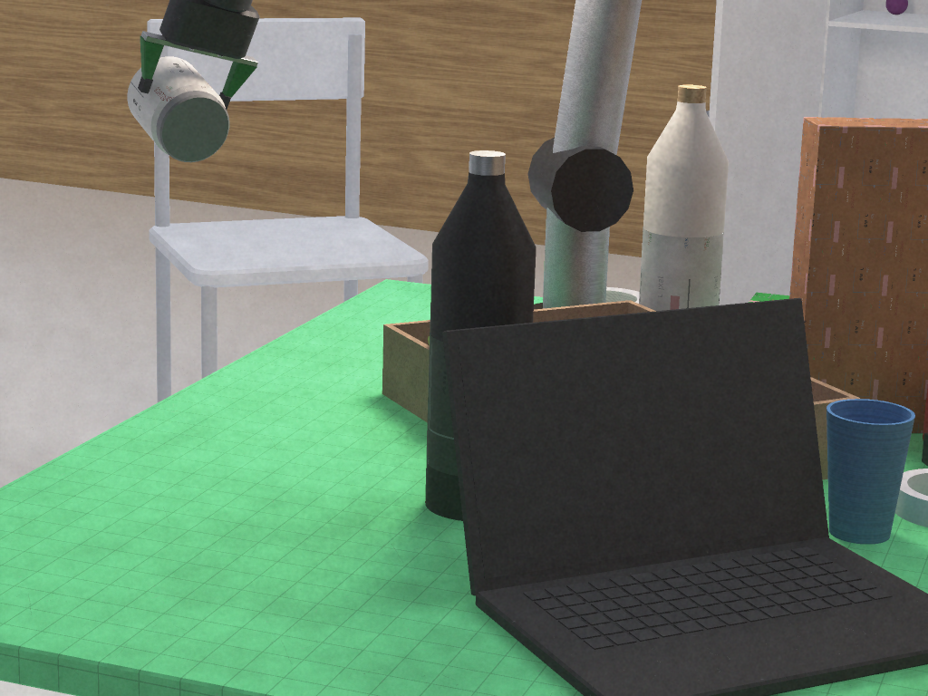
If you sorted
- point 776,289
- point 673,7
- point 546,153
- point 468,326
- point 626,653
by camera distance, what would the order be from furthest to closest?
point 673,7 → point 776,289 → point 546,153 → point 468,326 → point 626,653

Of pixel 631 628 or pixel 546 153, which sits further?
pixel 546 153

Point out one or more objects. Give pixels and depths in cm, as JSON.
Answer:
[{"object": "laptop", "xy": [664, 506], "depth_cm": 154.0}, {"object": "bottle", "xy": [684, 210], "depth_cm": 205.6}]

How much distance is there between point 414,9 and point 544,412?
442.6cm

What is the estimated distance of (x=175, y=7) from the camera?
1.987 meters

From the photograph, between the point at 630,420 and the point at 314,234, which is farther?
the point at 314,234

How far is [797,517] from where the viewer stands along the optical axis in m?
1.592

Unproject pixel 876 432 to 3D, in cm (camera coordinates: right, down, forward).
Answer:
(34.1, 7.0, 158.7)

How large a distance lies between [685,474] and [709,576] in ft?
0.292

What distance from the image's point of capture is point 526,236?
160.9 cm

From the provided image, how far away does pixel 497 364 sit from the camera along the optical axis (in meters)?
1.486

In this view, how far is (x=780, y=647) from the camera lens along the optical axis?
138.3 centimetres

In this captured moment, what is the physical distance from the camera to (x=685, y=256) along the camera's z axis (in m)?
2.069

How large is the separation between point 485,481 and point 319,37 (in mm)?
2345

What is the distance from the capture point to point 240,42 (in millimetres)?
2031

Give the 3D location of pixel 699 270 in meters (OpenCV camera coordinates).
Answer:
(0.254, -0.084, 2.075)

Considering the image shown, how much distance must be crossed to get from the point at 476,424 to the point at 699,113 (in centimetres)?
70.3

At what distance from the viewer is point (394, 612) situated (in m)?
1.454
